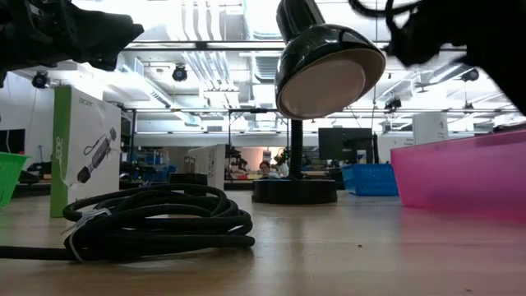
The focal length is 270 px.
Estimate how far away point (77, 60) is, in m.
0.380
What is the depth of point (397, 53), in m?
0.265
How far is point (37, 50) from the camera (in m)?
0.346
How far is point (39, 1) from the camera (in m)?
0.338
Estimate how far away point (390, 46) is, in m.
0.255
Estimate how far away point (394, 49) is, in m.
0.249
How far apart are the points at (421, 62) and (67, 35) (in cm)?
40.2
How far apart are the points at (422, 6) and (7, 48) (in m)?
0.478
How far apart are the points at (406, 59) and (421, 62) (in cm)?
3.5
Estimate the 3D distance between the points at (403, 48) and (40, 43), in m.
0.382
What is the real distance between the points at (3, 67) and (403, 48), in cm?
49.3
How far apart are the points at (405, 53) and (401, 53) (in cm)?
0.4
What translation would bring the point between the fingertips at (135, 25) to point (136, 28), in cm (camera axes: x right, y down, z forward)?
-0.6, -0.2, 1.4
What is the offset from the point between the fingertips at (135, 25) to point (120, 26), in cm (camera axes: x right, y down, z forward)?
-0.9, 1.2, -2.1
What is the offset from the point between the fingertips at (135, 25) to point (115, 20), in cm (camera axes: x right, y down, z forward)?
-1.4, 0.5, -2.3
